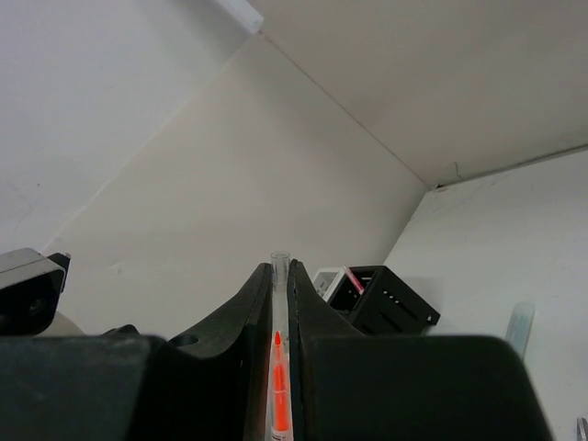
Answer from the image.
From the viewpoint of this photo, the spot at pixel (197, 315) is 704 millimetres away.
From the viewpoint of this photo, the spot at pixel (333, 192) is 840 millimetres away.
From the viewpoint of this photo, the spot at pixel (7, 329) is 169 millimetres away.
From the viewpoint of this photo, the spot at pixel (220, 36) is 800 millimetres away.
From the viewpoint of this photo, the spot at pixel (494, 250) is 571 millimetres away.
